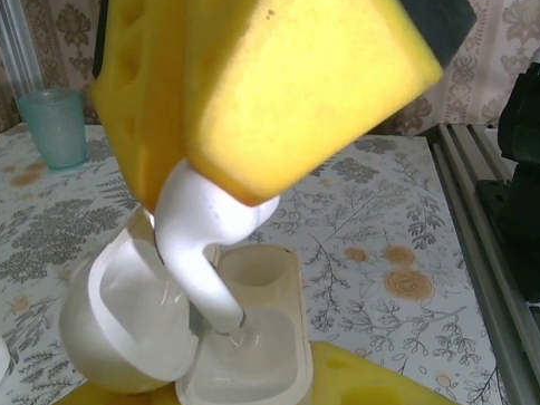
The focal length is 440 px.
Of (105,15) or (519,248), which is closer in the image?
(105,15)

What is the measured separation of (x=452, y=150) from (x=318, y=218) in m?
0.257

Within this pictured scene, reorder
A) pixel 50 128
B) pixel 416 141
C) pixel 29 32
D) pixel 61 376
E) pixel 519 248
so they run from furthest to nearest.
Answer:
pixel 29 32, pixel 416 141, pixel 50 128, pixel 519 248, pixel 61 376

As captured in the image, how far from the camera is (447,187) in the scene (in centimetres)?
52.8

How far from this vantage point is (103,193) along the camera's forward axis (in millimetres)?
528

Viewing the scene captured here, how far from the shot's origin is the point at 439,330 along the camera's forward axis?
325 mm

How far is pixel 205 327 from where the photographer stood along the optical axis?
0.074 m

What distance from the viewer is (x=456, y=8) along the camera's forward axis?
75 millimetres

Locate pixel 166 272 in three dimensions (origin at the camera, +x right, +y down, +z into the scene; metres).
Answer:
(-0.019, 0.013, 0.078)

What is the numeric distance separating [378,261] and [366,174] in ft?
0.589

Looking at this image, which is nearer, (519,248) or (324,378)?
(324,378)

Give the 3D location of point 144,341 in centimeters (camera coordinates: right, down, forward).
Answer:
(-1.8, 2.0, 6.1)

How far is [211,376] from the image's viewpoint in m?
0.065

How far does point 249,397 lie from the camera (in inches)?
2.44

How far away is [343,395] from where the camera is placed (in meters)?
0.068

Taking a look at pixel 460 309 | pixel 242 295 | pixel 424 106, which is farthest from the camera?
pixel 424 106

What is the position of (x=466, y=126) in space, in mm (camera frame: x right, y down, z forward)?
(304, -117, 689)

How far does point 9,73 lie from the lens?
2.489 ft

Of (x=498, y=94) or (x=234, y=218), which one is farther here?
(x=498, y=94)

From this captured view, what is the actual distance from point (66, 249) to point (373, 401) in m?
0.419

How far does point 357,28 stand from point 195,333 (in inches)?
2.07

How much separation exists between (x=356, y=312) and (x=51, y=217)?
352 mm
